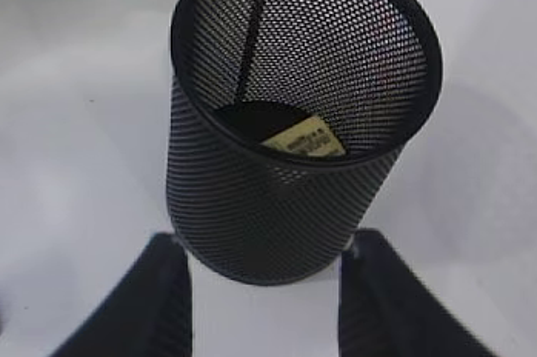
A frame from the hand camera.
- The pen holder located at (300, 116) closer than 140 mm to the fingertips? Write 1 for yes and 0 for no.
- 0
